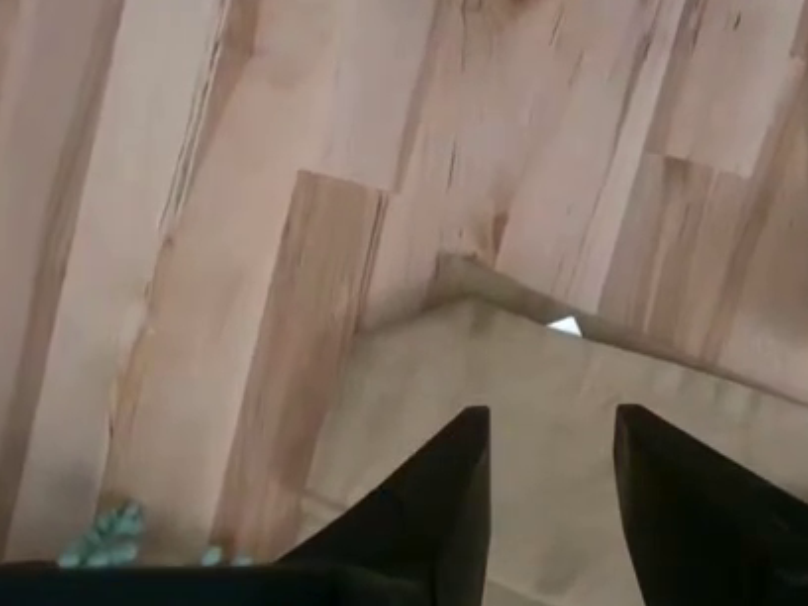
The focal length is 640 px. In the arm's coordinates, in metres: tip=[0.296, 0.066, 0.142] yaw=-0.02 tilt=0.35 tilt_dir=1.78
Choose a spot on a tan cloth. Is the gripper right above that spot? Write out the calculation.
Tan cloth: at (559, 446)
Going straight down, the gripper lands at: (556, 360)
Error right in the image ≈ 0.001 m
Error up in the image ≈ -0.034 m
Image right, in the arm's axes = (cos(yaw), sin(yaw)) = (cos(-0.02), sin(-0.02)) = (1.000, -0.020)
Image up, in the arm's axes = (-sin(yaw), cos(yaw)) = (0.020, 1.000)
Move = error right × image right + error up × image up = 0.001 × (1.000, -0.020) + (-0.034) × (0.020, 1.000) = (0.000, -0.034) m
New position = tip + move = (0.296, 0.066) + (0.000, -0.034) = (0.296, 0.032) m
Distance to move = √(0.000² + (-0.034)²) = 0.034 m
Lined up (within 0.02 m)? 0.034 ≥ 0.02, so no
